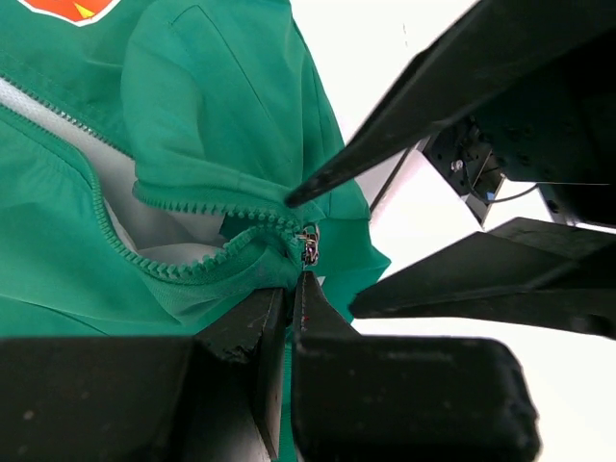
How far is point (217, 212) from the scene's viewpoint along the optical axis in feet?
0.453

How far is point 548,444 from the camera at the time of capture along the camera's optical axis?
17.84 inches

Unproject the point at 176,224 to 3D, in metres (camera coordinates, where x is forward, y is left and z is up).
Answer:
(0.251, 0.087, 0.007)

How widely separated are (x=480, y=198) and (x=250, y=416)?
0.421m

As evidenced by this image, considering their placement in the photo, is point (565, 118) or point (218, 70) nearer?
point (565, 118)

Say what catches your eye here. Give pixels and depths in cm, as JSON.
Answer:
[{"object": "small metal slider", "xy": [309, 250], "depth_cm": 14.0}]

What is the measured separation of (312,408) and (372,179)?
33.6cm

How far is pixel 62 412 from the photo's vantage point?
1.19 inches

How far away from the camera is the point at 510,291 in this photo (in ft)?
0.346

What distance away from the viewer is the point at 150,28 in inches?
8.92

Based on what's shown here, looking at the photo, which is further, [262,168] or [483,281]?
[262,168]

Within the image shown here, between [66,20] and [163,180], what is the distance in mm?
181

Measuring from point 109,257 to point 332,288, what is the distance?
0.168 m

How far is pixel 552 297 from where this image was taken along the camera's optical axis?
0.327 feet

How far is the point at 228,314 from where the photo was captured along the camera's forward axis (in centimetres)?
9.6

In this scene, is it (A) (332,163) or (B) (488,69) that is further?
(A) (332,163)

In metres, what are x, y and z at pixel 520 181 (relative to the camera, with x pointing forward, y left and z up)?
(0.141, -0.080, 0.020)

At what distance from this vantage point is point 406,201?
1.211 feet
